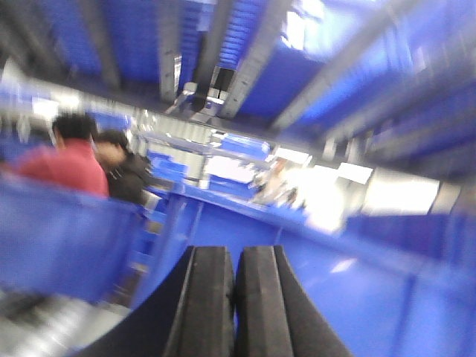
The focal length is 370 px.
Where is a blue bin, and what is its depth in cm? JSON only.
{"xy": [67, 241], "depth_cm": 66.7}
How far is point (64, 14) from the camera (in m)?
0.741
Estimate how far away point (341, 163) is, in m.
1.066
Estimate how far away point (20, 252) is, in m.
0.656
